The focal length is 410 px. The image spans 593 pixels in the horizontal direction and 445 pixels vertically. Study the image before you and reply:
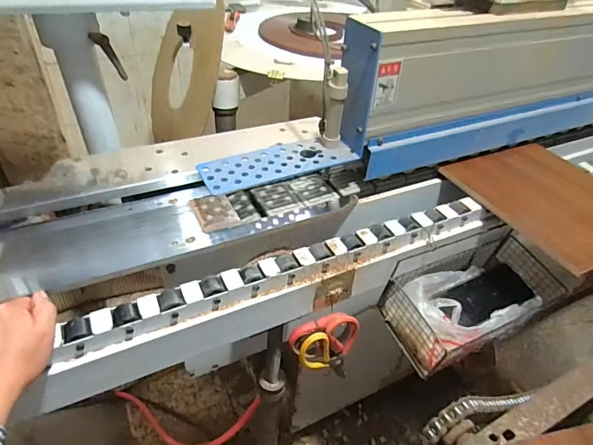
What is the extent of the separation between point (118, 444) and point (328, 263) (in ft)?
3.492

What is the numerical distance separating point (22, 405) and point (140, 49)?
1.916 metres

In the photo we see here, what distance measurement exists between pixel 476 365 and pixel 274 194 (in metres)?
1.159

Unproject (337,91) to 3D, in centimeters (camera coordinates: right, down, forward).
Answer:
(5.7, -18.3, 57.5)

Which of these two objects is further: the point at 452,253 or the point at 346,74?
the point at 452,253

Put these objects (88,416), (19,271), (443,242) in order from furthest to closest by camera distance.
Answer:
(88,416) → (19,271) → (443,242)

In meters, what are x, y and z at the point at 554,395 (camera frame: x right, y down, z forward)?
(0.471, 0.317, 0.755)

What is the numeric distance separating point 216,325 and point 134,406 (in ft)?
3.100

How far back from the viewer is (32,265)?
0.816m

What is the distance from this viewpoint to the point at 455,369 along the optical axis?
141.5 centimetres

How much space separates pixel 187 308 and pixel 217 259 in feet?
0.408

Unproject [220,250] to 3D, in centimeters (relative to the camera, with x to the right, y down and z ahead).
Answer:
(-10.8, 4.0, 58.9)

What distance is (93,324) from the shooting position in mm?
445

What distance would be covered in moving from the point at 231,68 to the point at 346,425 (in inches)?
43.83

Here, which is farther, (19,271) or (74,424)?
(74,424)

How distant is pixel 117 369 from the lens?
0.502 m

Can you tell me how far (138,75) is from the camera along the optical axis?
2060 millimetres

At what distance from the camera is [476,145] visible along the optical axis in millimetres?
722

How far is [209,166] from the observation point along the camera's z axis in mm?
587

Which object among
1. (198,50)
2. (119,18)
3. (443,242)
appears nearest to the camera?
(443,242)

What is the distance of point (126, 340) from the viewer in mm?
461

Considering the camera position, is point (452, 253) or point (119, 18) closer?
point (452, 253)

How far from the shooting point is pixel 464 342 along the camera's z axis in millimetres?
580
